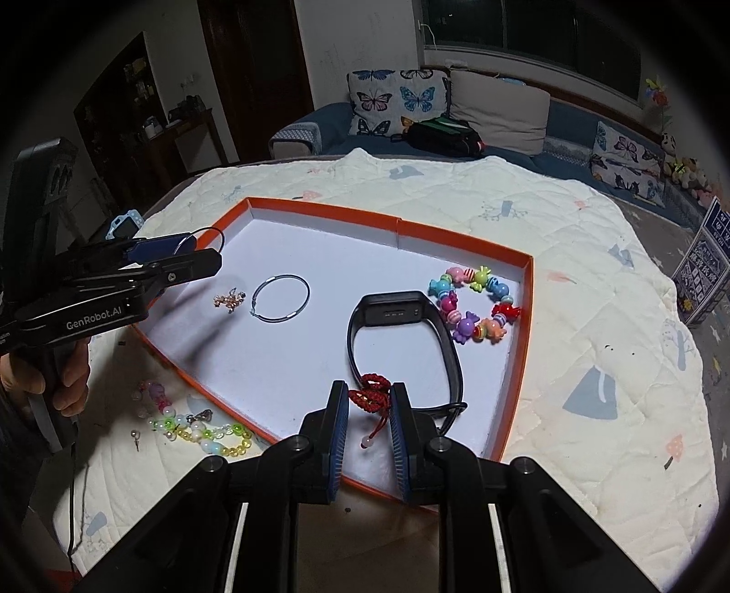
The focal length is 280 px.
- Does pixel (492, 197) lie farther from the camera than pixel (342, 165)?
- No
- Which has more distance from the camera: pixel (367, 113) or pixel (451, 148)?
- Pixel (367, 113)
- From where this photo was taken, how far away is pixel (136, 244), in cm?
- Approx. 15.5cm
